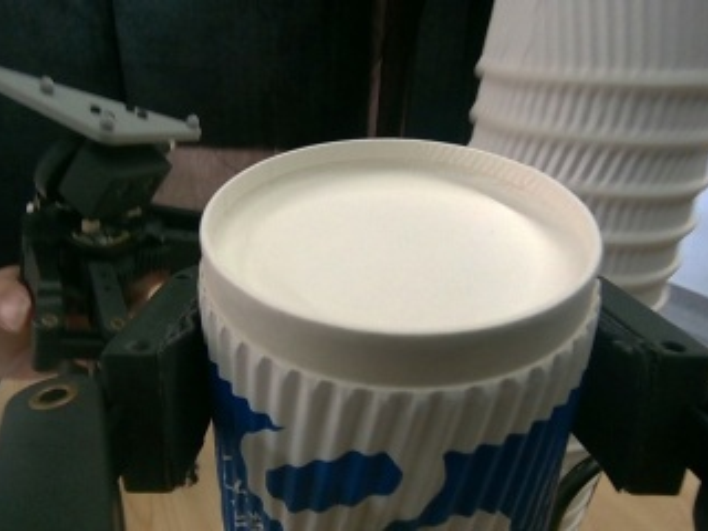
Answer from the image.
### Please identify which of pixel <69, 51> and pixel <266, 129> is nearest the camera.
Pixel <69, 51> is closer.

### Guess how far pixel <253, 32> is from the lens. Answer in cm.
Depth: 118.8cm.

### Where along the depth axis is pixel <167, 419>, counting from the camera? Answer in cm.
Maybe 6.7cm.

### Compared to pixel <120, 452>, how much farther from the lens is pixel <147, 498>? Answer in cm.
Just about 24.3cm.

### What's the camera depth reading for pixel <231, 476>? Answer in cm.
Approximately 7.4cm.

### What is the distance between pixel <120, 452> and pixel <167, 419>, measured point to point? Answer in cm.
My estimate is 0.8cm.

